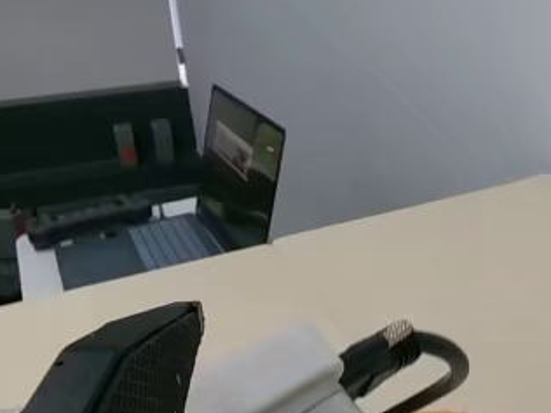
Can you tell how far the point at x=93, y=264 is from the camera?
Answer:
around 946 mm
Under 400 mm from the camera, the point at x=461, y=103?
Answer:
no
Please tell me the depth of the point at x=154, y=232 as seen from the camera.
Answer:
around 994 mm
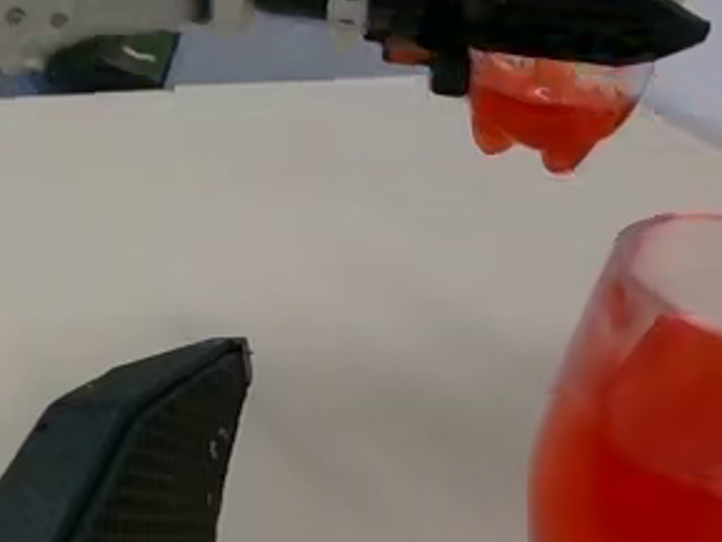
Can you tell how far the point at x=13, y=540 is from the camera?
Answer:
around 66 mm
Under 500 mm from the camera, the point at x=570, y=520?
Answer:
yes
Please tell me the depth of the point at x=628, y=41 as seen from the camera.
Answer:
around 294 mm
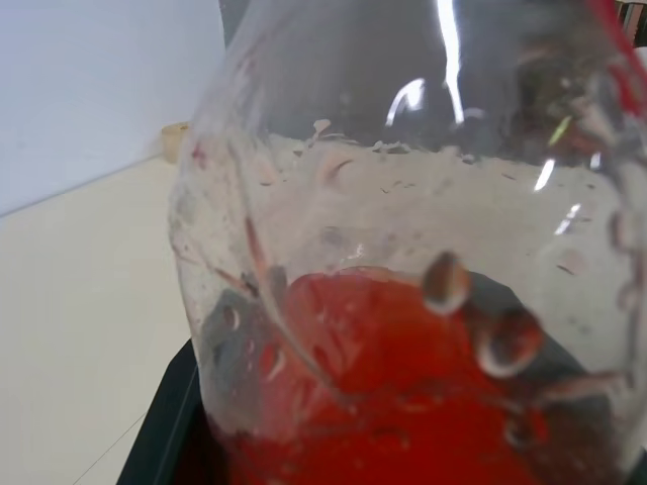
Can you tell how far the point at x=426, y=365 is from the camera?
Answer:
around 87 mm
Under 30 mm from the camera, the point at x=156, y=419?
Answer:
no
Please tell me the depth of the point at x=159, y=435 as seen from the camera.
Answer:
around 61 mm
